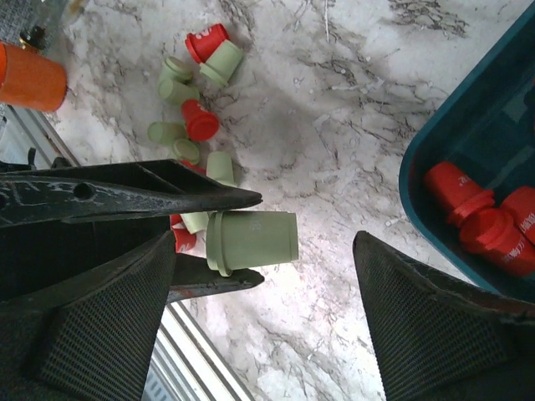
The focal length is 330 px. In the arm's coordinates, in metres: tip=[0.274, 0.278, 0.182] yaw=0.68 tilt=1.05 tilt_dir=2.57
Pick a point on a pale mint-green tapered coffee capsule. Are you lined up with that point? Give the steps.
Pale mint-green tapered coffee capsule: pixel (244, 240)
Going straight down, the gripper lands at: (259, 241)
Offset right in the image ≈ -0.006 m
Offset up in the image ≈ 0.001 m
Image right, in the arm's axes = (cos(yaw), sin(yaw)) = (cos(0.68), sin(0.68)) = (0.778, 0.629)
Image up, in the arm's axes = (-sin(yaw), cos(yaw)) = (-0.629, 0.778)
Move = offset right * image right + offset up * image up = -0.006 * (0.778, 0.629) + 0.001 * (-0.629, 0.778) = (-0.005, -0.003) m
New position = tip + move = (0.274, 0.278) + (-0.005, -0.003) = (0.269, 0.275) m
Length of the move = sqrt((-0.005)^2 + (-0.003)^2) = 0.006 m
Lined up (within 0.02 m)? 0.006 < 0.02, so yes
